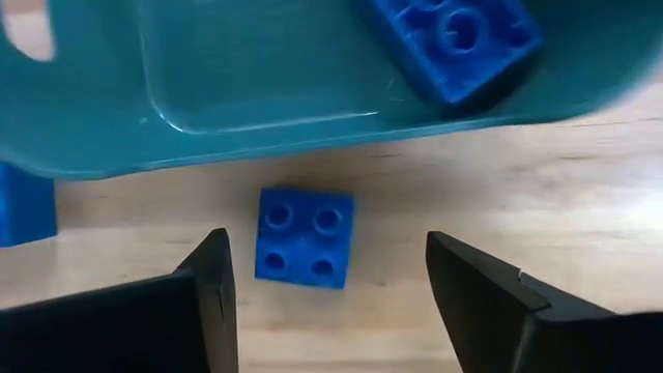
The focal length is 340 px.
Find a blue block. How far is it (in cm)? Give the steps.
Position in the image: (305, 236)
Edge pixels: (297, 284), (309, 190)
Span in pixels = √((309 - 297)² + (284 - 190)²) = 95 px
Real span ≈ 3.4 cm
Distance = focal length × real span / span in pixels = 340 × 3.4 / 95 = 12.2 cm
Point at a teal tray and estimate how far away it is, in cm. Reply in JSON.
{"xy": [207, 93], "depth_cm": 13.4}
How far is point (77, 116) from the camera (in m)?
0.094
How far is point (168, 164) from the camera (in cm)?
9.5
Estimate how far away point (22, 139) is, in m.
0.078
